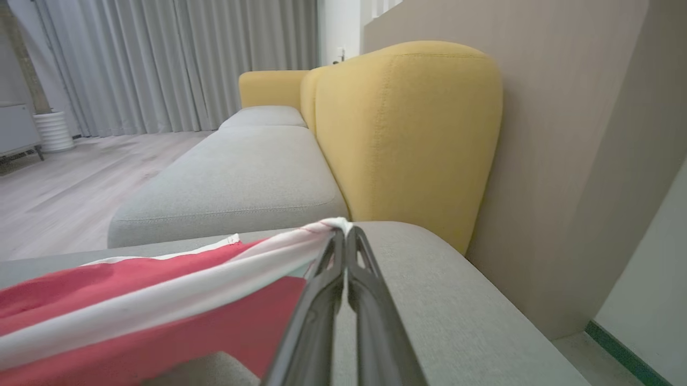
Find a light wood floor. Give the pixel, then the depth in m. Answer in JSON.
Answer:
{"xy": [64, 182], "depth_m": 1.755}

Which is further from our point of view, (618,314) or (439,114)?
(618,314)

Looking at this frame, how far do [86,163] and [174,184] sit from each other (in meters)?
2.248

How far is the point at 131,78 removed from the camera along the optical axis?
2982 mm

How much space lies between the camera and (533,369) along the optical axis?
0.243 m

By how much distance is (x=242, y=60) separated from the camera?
10.329 feet

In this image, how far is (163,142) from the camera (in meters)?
2.809

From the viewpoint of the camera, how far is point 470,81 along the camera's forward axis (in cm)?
51.2

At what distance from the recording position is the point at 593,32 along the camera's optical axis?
1.292ft

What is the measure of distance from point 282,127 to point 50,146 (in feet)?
8.881

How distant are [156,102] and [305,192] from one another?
11.547ft

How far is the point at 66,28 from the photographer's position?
8.666 ft

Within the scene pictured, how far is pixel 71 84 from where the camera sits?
2861 millimetres

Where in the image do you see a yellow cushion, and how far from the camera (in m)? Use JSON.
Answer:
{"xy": [407, 134], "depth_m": 0.531}

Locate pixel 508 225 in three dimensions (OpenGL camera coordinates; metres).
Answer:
(0.381, -0.027, -0.606)

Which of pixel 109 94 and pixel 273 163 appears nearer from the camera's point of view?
pixel 273 163

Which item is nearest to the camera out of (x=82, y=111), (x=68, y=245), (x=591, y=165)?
(x=591, y=165)

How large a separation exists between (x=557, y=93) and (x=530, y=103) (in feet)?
0.202

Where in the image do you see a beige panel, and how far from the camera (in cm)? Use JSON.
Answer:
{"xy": [563, 134], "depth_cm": 46.5}

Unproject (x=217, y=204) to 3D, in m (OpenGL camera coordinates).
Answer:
(-0.294, 0.023, -0.614)
